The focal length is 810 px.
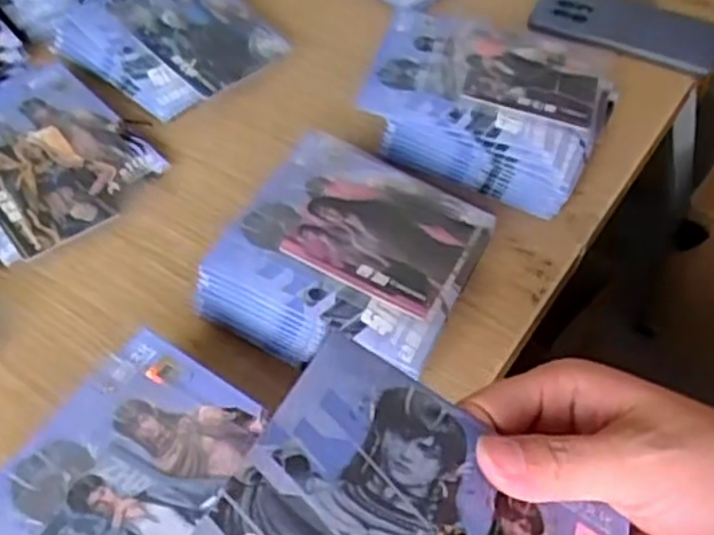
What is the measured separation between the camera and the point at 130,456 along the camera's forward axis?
38.2 cm

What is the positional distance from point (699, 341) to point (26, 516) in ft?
3.970

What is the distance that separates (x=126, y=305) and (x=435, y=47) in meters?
0.288

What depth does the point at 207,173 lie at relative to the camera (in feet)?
1.932

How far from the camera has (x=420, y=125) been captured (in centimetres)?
55.3

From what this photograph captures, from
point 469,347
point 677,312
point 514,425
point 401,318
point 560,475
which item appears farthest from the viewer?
point 677,312

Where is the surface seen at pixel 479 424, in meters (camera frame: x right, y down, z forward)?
(0.046, 0.058, 0.304)

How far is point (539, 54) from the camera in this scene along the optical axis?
58.9 centimetres

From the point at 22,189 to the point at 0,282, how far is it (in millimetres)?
73

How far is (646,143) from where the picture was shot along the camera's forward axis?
0.609 meters

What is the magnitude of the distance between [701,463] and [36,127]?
0.494m

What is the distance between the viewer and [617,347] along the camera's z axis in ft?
4.594

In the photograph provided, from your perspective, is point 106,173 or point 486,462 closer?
point 486,462

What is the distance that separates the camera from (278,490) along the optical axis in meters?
0.246

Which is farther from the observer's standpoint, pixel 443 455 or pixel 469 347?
pixel 469 347

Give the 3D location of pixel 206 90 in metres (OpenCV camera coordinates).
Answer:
(-0.117, -0.138, 0.626)

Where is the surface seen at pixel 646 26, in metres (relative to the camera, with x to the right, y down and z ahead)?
(0.258, -0.215, 0.707)

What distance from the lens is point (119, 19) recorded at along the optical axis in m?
0.659

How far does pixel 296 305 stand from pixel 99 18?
362mm

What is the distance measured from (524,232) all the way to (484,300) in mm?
65

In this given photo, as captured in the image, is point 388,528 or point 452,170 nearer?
point 388,528

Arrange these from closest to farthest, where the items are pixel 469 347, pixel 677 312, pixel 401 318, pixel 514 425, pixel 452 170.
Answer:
pixel 514 425 < pixel 401 318 < pixel 469 347 < pixel 452 170 < pixel 677 312

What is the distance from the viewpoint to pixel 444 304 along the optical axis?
456 millimetres
